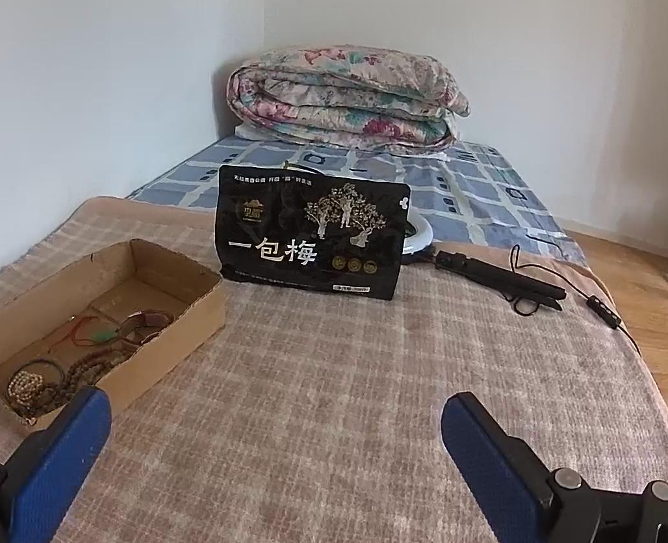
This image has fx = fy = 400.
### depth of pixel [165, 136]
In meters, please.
0.912 meters.

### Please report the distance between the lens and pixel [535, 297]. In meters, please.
0.541 meters.

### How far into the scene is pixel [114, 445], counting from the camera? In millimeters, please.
282 millimeters.

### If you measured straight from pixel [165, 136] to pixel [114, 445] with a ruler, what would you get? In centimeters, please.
83.9 centimeters.

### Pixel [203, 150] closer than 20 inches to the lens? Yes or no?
No.

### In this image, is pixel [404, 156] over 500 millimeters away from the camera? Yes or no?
Yes.

